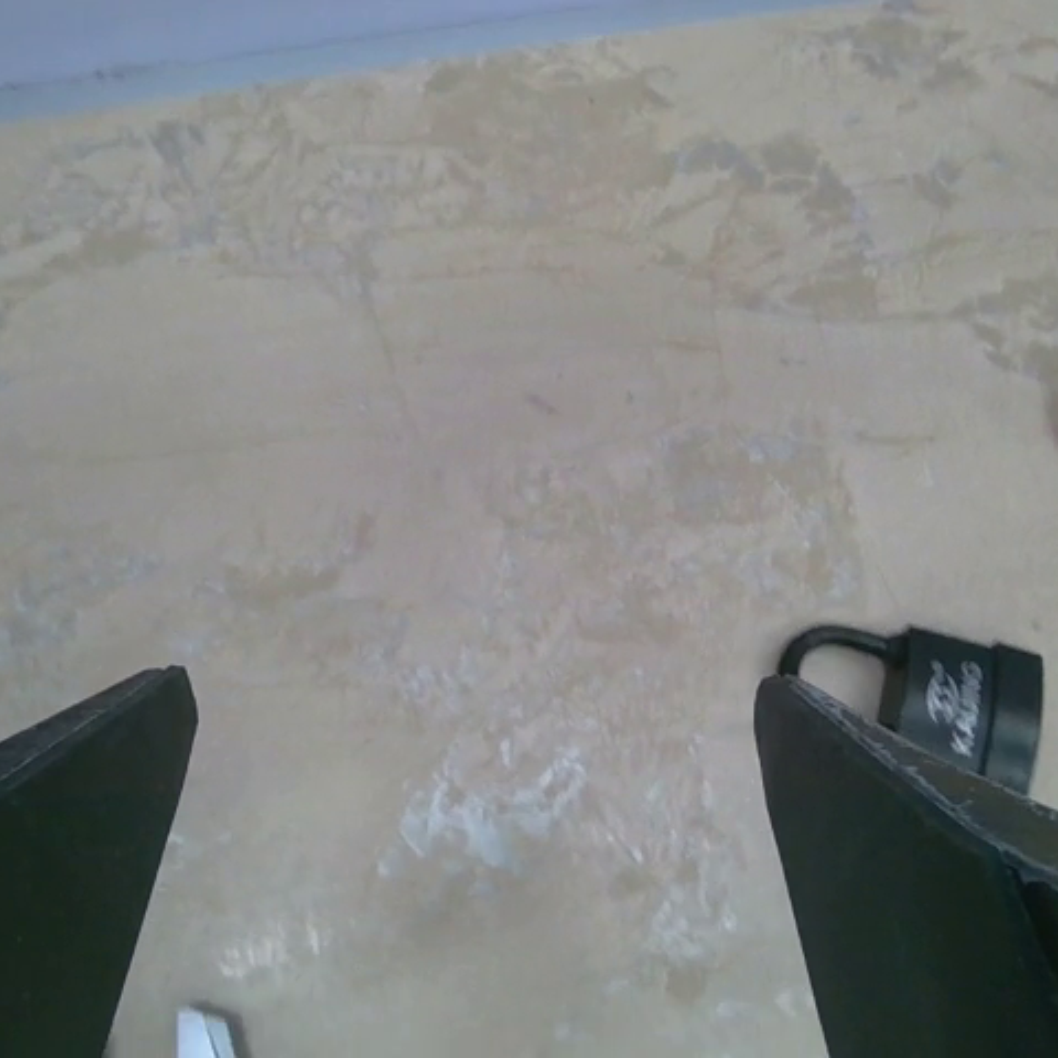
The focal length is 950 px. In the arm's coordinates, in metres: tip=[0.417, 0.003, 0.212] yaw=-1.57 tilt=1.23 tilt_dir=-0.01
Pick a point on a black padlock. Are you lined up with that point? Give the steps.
Black padlock: pixel (964, 688)
Going straight down, the gripper lands at: (484, 819)
Error right in the picture ≈ 0.166 m
Error up in the picture ≈ 0.041 m
Picture right, in the arm's axes = (cos(yaw), sin(yaw)) = (cos(-1.57), sin(-1.57)) = (0.001, -1.000)
Picture up, in the arm's axes = (-sin(yaw), cos(yaw)) = (1.000, 0.001)
Move = error right * picture right + error up * picture up = 0.166 * (0.001, -1.000) + 0.041 * (1.000, 0.001) = (0.041, -0.166) m
Goal = tip + move = (0.417, 0.003) + (0.041, -0.166) = (0.458, -0.163) m
Length of the move = sqrt(0.041^2 + (-0.166)^2) = 0.171 m
Lined up (within 0.02 m)? 0.171 >= 0.02, so no
